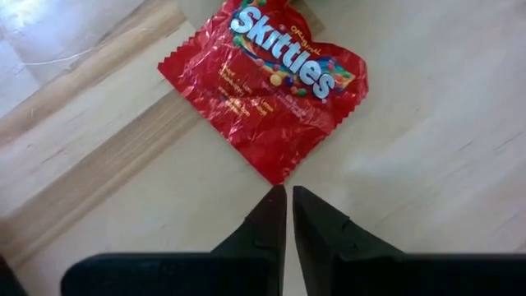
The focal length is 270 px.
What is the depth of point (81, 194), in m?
0.14
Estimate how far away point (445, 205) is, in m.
0.13
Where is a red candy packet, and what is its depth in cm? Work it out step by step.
Location: (274, 85)
Edges: (212, 17), (329, 134)
Size in pixels = √((329 − 212)² + (134 − 17)²) = 165 px
Actual size ≈ 8.1 cm
Depth = focal length × actual size / size in pixels = 270 × 8.1 / 165 = 13.3 cm
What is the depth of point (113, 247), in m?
0.13
